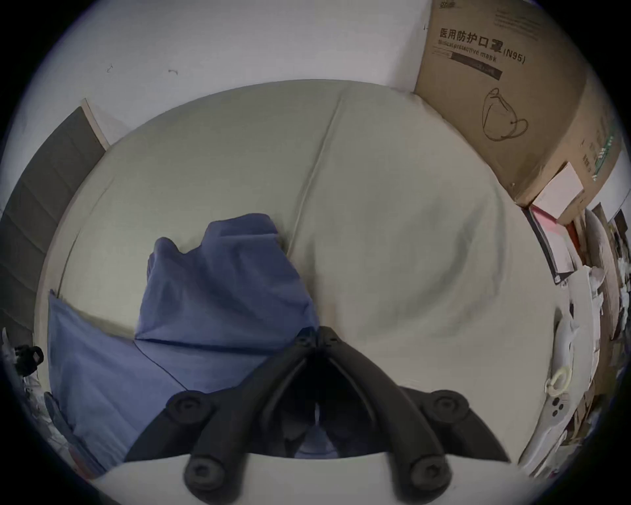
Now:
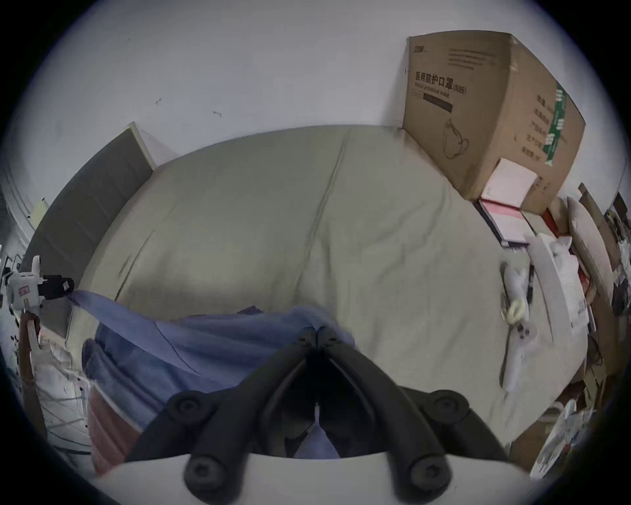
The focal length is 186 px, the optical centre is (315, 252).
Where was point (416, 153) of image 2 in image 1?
[443, 124]
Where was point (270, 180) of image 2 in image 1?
[214, 149]
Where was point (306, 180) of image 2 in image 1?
[273, 146]
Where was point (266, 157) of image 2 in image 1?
[220, 116]
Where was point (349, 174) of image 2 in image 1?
[353, 139]
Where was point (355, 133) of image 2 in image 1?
[355, 89]
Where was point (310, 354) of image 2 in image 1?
on the gripper
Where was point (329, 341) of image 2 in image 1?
on the gripper
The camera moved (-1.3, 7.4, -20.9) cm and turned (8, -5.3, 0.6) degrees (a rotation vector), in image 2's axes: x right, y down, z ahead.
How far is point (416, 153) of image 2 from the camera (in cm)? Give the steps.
In image 1: (443, 124)
Lens distortion: too large to triangulate
Depth ~ 53.8 cm
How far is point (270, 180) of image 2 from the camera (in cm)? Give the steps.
In image 1: (214, 149)
Lens distortion: too large to triangulate
Depth ~ 47.5 cm
